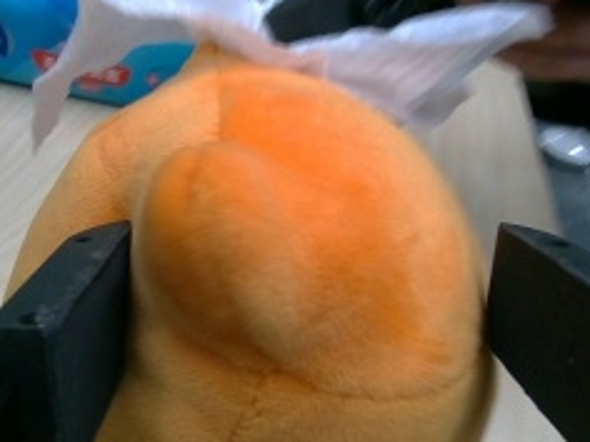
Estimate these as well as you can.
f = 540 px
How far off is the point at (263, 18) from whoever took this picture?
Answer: roughly 12.2 cm
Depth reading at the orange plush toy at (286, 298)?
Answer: roughly 7.4 cm
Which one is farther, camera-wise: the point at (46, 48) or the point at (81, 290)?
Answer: the point at (46, 48)
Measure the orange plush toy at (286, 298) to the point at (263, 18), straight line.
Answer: roughly 7.4 cm
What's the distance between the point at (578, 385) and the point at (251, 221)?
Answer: roughly 5.0 cm
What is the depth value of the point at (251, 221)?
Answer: roughly 7.5 cm
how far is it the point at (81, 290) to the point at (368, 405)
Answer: roughly 4.2 cm
